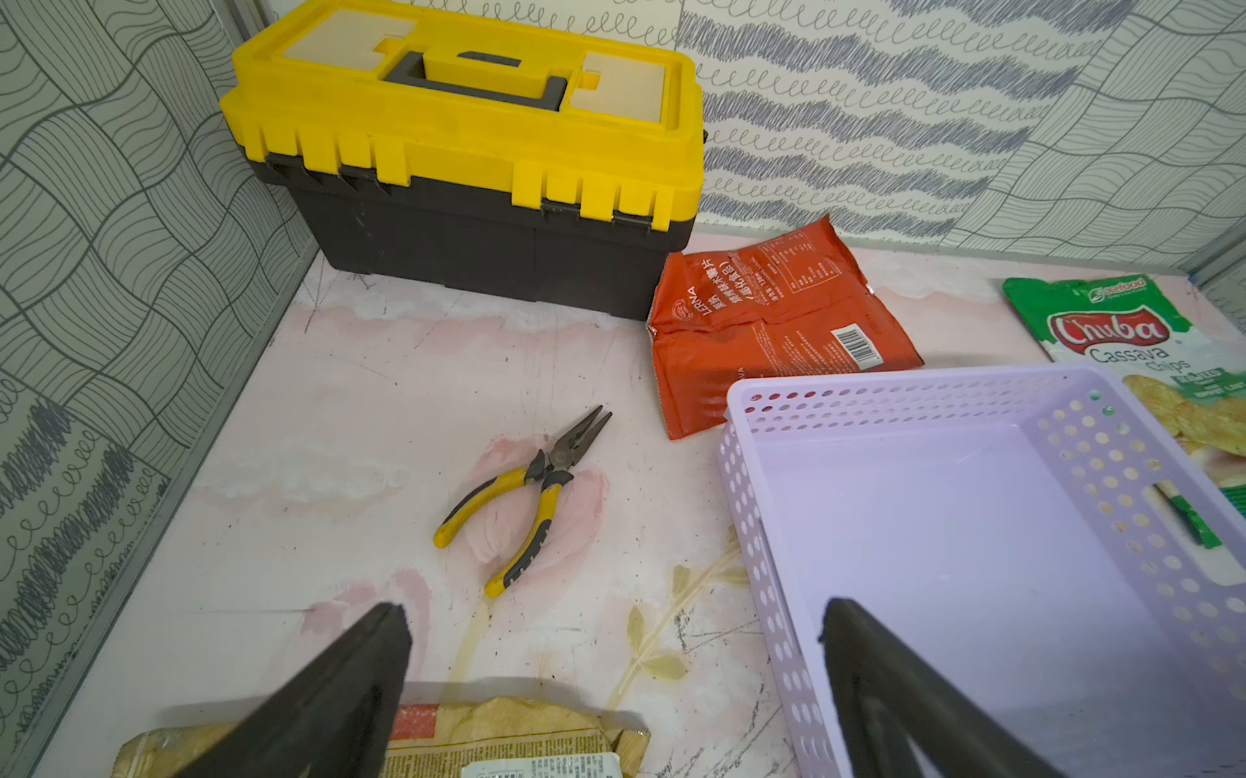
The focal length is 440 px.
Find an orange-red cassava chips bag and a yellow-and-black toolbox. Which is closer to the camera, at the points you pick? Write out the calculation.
Orange-red cassava chips bag: at (768, 309), depth: about 45.7 cm
Yellow-and-black toolbox: at (482, 155), depth: about 31.3 cm
Compare the depths: 31.3 < 45.7
Closer: yellow-and-black toolbox
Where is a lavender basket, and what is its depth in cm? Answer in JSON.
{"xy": [958, 498], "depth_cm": 37.0}
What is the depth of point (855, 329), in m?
0.45
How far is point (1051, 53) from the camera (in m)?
0.43
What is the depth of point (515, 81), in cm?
33.4
